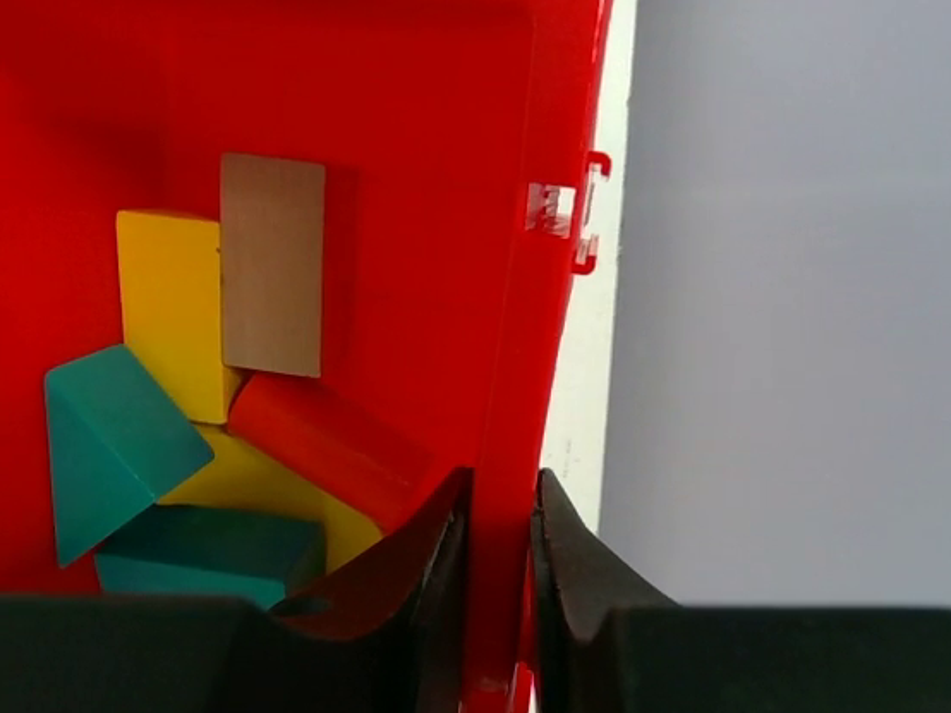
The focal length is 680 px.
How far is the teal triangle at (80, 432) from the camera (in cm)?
17.1
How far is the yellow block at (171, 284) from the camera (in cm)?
18.7
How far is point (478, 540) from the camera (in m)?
0.113
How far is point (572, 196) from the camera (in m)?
0.098
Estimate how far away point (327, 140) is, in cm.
17.3
